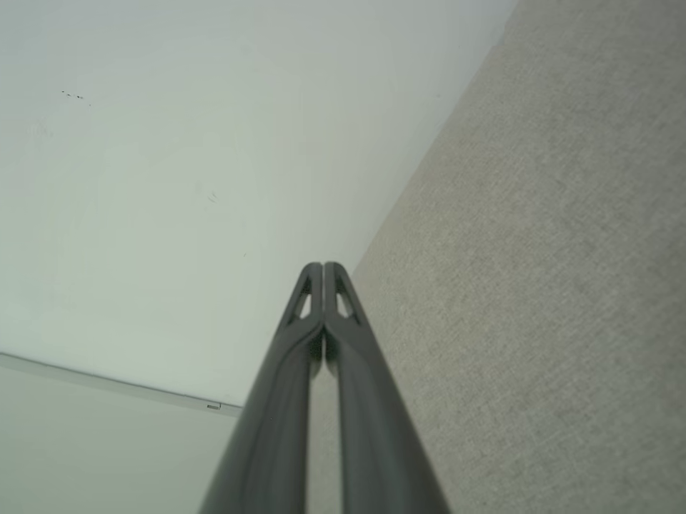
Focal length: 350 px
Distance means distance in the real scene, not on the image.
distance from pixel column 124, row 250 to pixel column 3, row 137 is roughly twenty-seven centimetres
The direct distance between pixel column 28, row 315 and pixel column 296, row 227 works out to sixty-nine centimetres.
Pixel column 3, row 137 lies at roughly fifty-five centimetres from the camera.
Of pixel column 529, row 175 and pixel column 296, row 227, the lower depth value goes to pixel column 529, row 175.
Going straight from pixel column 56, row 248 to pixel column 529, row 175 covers eighty-three centimetres.
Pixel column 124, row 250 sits sixty-eight centimetres from the camera.
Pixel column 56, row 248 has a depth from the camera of sixty-seven centimetres.
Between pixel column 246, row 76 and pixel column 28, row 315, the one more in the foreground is pixel column 246, row 76.
